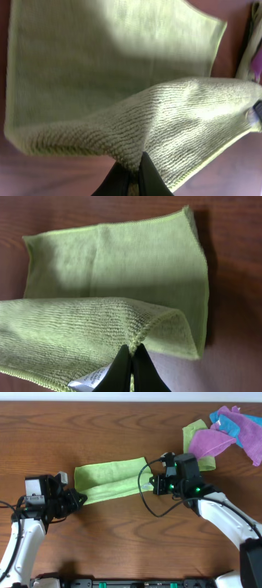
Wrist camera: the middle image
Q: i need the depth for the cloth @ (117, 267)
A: 22.1 centimetres
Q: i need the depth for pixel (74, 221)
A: 28.1 centimetres
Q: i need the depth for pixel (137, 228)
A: 21.4 centimetres
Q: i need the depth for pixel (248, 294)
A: 14.8 centimetres
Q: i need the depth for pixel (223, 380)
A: 14.8 centimetres
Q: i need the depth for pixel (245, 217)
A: 15.8 centimetres
